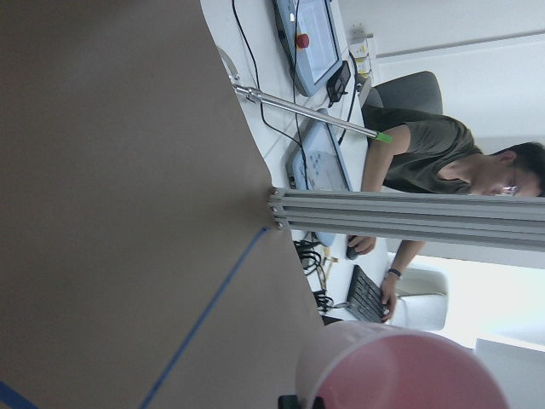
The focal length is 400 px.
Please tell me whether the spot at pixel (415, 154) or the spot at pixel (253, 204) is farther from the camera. the spot at pixel (415, 154)
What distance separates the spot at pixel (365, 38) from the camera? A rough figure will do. around 229 cm
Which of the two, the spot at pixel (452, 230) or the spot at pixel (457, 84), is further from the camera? the spot at pixel (457, 84)
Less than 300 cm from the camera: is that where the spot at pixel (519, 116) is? yes
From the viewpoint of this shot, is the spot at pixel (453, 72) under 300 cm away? yes
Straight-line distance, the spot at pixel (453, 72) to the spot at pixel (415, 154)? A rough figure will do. around 107 cm
